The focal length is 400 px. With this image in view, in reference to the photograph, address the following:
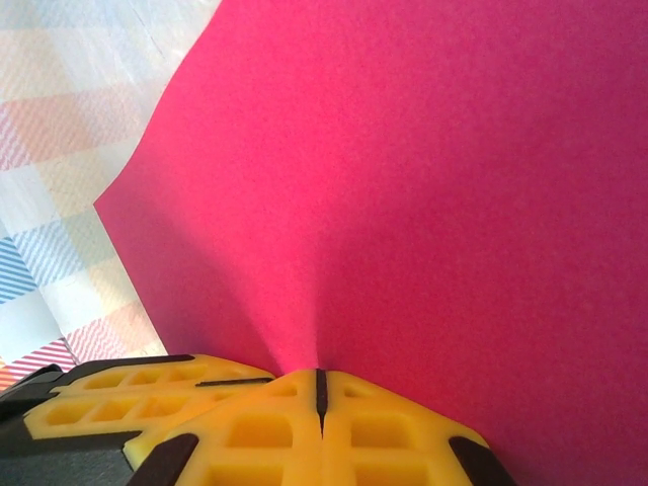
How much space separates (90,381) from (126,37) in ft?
0.32

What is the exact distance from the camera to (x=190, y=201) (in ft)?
0.34

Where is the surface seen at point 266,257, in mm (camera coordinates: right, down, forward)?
(-12, 3, 89)

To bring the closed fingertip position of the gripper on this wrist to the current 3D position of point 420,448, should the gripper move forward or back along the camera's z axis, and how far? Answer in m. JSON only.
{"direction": "back", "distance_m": 0.032}

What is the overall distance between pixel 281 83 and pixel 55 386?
0.12 meters

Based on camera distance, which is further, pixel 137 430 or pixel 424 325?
pixel 137 430

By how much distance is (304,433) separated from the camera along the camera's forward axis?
0.213 ft

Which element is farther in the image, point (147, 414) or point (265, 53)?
point (147, 414)

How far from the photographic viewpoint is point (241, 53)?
68 millimetres

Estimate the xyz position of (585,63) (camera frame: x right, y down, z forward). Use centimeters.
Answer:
(2.5, -1.7, 3.6)

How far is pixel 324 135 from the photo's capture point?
6.3cm

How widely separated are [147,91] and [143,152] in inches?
0.75

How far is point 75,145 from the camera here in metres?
0.16

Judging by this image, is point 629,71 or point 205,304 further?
point 205,304

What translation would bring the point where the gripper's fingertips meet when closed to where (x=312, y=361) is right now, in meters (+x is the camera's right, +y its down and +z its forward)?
(-0.003, -0.007, 0.001)

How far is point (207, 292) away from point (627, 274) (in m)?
0.10

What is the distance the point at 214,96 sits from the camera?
0.08m

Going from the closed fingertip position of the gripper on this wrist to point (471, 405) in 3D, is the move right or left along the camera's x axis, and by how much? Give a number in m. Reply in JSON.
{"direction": "right", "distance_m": 0.023}

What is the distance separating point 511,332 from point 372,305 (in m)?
0.02

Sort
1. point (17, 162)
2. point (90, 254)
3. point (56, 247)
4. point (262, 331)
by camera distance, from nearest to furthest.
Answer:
point (262, 331) < point (90, 254) < point (17, 162) < point (56, 247)

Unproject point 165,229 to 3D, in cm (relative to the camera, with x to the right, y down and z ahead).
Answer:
(-4.7, -0.5, 12.2)

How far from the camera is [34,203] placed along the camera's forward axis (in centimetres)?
27.9

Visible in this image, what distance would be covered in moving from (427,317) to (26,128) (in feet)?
0.75

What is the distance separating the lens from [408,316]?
0.217ft

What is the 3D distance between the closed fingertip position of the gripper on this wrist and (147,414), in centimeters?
4.6

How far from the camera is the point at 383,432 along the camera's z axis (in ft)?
0.23

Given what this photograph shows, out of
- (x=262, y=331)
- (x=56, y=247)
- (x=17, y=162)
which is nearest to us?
(x=262, y=331)
